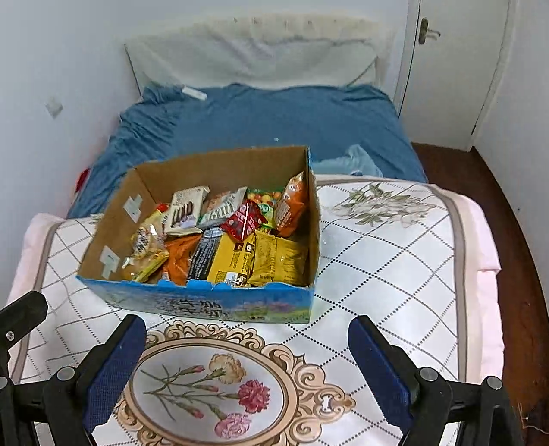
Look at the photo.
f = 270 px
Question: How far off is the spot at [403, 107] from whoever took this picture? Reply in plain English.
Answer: The spot at [403, 107] sits 147 cm from the camera.

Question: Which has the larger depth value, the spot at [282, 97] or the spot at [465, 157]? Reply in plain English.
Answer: Of the two, the spot at [282, 97] and the spot at [465, 157], the farther is the spot at [465, 157].

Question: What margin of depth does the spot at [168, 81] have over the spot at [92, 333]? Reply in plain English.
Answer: How much farther the spot at [168, 81] is than the spot at [92, 333] from the camera: 106 cm.

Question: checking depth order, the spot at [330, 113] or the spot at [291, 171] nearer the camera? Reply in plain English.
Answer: Of the spot at [330, 113] and the spot at [291, 171], the camera is closer to the spot at [291, 171].

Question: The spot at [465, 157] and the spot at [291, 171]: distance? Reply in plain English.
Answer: The vector from the spot at [465, 157] to the spot at [291, 171] has a length of 185 cm.

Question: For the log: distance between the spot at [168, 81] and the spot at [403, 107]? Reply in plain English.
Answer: The actual distance between the spot at [168, 81] and the spot at [403, 107] is close to 149 cm.

